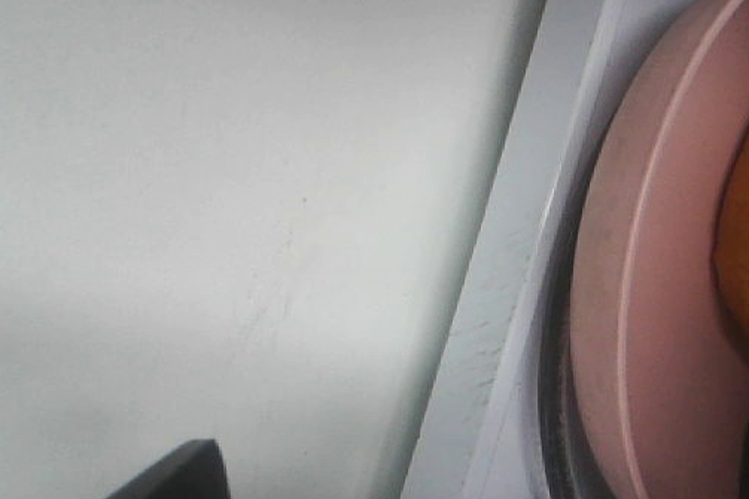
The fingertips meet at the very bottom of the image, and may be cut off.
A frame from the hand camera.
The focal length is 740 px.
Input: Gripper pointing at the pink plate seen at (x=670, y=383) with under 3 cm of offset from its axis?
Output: No
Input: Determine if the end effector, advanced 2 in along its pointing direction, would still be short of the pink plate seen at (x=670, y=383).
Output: Yes
